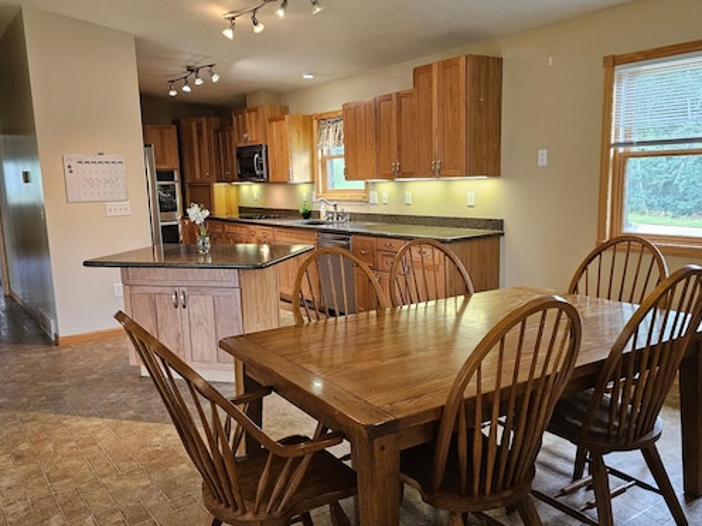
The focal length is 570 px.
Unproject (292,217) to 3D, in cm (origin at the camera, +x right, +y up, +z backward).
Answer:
(-71, 55, -694)

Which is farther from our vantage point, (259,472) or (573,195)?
(573,195)

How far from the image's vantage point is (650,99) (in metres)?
3.56

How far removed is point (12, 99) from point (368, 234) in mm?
3412

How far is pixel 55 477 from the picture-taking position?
2.53 m

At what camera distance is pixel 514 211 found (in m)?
4.43

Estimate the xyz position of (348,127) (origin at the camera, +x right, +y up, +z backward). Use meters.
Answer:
(-0.02, 1.29, -5.51)

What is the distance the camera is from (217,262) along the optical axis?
333cm

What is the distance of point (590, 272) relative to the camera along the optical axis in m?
4.03

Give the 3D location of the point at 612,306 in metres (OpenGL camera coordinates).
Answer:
(1.13, -0.19, -2.47)

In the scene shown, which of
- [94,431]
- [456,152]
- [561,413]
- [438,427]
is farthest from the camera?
[456,152]

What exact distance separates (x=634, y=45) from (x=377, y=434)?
3.31m

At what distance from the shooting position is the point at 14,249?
6.26m

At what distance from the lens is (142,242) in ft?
16.4

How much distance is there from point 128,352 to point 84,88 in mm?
2146

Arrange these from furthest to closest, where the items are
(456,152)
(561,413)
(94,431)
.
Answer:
1. (456,152)
2. (94,431)
3. (561,413)

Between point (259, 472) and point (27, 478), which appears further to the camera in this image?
point (27, 478)

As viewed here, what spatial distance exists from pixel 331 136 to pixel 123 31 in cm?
236

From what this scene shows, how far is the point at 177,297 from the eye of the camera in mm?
3559

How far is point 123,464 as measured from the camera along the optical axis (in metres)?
2.63

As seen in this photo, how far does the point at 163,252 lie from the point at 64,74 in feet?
5.89

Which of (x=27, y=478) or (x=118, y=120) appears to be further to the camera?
(x=118, y=120)

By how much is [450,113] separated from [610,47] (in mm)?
1148
